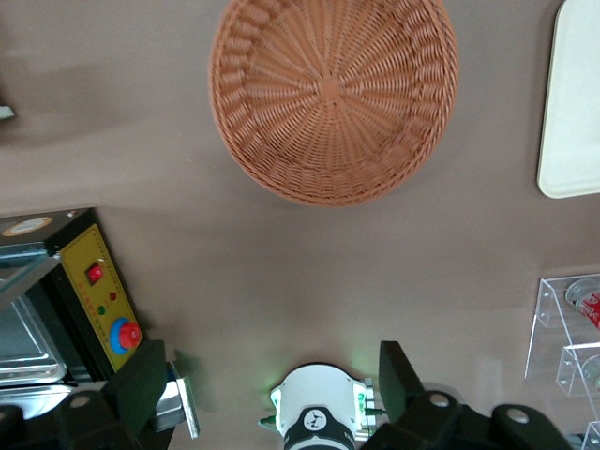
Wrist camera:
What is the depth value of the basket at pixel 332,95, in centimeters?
47.5 centimetres
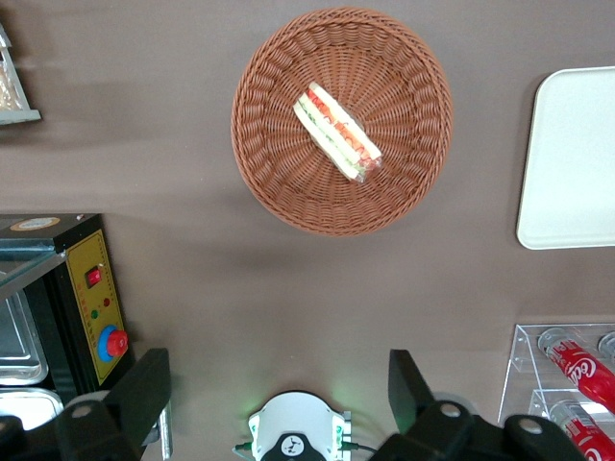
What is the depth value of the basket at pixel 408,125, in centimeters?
53.0 centimetres
